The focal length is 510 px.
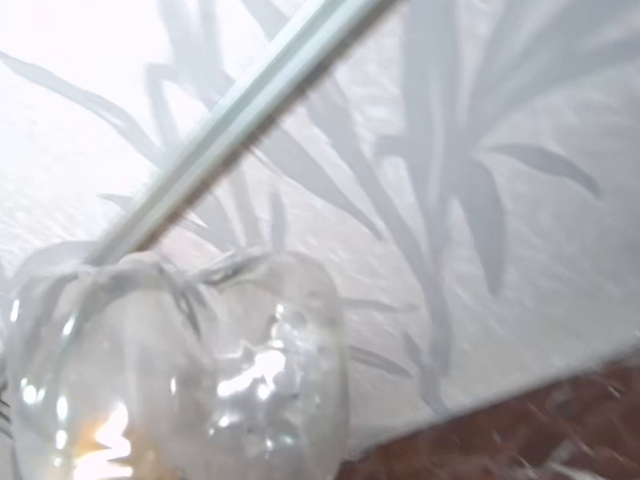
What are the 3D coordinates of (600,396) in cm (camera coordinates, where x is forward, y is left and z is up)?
(51.2, -22.7, -12.6)

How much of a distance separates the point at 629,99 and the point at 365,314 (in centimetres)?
27.5

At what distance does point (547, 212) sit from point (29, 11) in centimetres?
47.0

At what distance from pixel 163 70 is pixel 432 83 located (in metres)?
0.217

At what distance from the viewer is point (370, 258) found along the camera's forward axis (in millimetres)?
529

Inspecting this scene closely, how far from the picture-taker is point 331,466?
99mm

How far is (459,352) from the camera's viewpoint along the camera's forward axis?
1.919ft

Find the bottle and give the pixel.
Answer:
(177, 418)

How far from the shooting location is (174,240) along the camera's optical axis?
53.8 centimetres

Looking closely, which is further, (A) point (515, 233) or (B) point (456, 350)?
(B) point (456, 350)

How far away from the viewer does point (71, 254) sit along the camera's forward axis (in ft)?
1.836

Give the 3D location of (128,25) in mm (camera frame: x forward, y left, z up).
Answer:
(406, 162, 170)

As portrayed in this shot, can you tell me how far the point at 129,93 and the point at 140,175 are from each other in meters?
0.082

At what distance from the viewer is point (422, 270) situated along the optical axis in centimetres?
53.3

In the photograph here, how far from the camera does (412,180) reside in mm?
477

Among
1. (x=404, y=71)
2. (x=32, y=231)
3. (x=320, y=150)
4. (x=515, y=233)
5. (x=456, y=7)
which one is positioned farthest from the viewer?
(x=32, y=231)

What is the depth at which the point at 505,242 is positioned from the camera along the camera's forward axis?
1.659 ft
